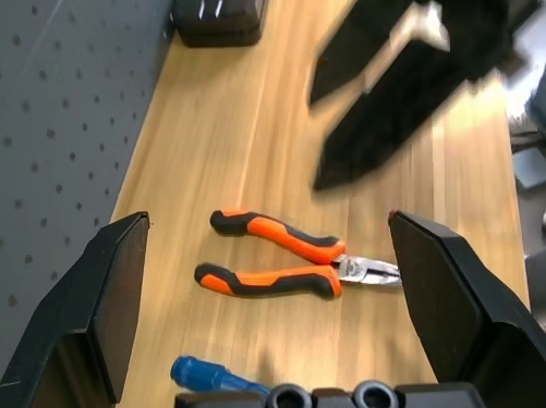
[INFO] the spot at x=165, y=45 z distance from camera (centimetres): 40.6
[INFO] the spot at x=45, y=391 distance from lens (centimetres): 6.8
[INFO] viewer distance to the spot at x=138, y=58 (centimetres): 35.8
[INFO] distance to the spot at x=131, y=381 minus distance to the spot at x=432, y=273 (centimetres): 16.8
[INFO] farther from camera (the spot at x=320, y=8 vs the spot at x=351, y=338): spot at x=320, y=8
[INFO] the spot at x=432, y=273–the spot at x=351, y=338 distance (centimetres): 17.9
